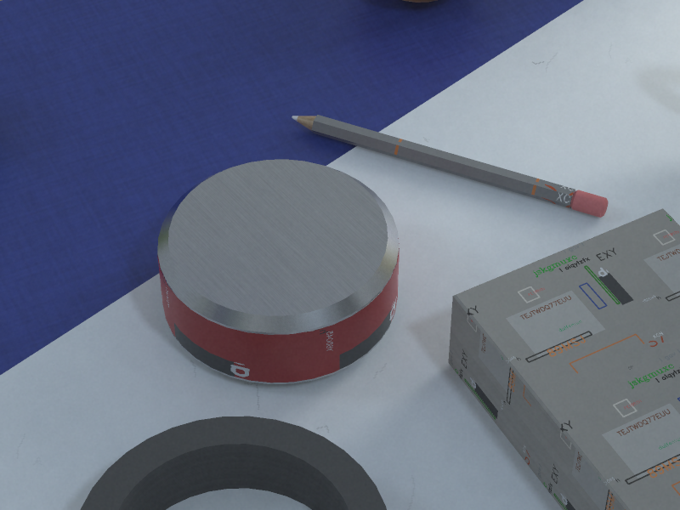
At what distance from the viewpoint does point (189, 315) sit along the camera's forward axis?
61.3 cm

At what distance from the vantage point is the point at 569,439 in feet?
1.849

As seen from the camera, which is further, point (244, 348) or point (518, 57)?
point (518, 57)

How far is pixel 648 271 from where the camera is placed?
2.012 ft

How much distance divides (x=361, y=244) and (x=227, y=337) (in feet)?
0.190

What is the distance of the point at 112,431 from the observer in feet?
2.006

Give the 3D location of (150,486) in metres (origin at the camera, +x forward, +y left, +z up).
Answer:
(0.574, 0.061, -0.074)

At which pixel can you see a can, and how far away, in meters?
(279, 271), 0.615 meters

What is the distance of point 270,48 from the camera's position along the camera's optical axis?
2.471ft

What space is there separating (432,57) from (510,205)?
0.093 meters

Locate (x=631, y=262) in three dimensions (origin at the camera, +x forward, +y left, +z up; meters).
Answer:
(0.616, -0.100, -0.002)

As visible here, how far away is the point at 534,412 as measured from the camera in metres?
0.580

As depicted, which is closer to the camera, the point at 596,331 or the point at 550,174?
the point at 596,331

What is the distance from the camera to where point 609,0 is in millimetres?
775

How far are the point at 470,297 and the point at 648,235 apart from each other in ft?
0.230

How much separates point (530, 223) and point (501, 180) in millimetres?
22

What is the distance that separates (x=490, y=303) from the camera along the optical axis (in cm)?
60.3

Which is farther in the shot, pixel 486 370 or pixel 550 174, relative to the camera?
pixel 550 174
